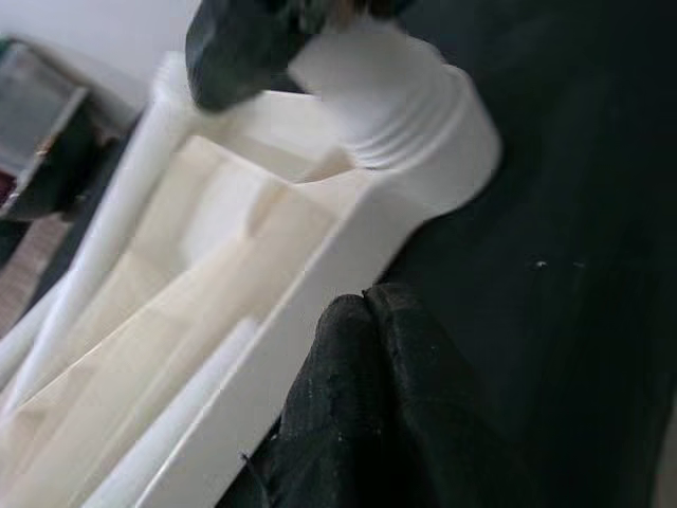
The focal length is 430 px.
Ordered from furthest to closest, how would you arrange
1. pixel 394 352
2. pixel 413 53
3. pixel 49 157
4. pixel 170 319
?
1. pixel 49 157
2. pixel 170 319
3. pixel 413 53
4. pixel 394 352

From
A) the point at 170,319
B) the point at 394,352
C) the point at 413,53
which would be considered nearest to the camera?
the point at 394,352

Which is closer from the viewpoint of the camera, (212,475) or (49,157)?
(212,475)

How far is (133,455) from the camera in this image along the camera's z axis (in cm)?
18.9

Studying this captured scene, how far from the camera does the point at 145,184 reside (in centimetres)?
37.2

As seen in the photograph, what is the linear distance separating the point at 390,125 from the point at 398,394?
126mm

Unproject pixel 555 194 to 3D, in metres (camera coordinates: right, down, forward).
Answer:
(0.086, -0.024, 0.174)

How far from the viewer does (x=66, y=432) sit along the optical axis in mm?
275

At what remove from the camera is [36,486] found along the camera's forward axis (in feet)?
0.877

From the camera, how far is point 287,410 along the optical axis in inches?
2.68

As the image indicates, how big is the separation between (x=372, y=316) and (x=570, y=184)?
12.9cm

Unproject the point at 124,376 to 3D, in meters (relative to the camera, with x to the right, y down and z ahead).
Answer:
(-0.134, 0.075, 0.265)

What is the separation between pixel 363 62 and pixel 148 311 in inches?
7.79

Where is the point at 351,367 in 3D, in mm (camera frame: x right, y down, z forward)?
(1, 17, 66)

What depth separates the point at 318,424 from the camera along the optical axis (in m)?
0.061

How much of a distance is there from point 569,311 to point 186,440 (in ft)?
0.500

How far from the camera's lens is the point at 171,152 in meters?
0.378

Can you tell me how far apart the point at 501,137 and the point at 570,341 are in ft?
0.336

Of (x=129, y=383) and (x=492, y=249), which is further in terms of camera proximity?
(x=129, y=383)

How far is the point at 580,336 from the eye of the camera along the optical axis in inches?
5.74

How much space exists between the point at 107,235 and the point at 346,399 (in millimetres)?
361

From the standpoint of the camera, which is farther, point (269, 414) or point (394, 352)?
point (269, 414)

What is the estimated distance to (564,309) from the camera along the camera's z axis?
0.500 ft
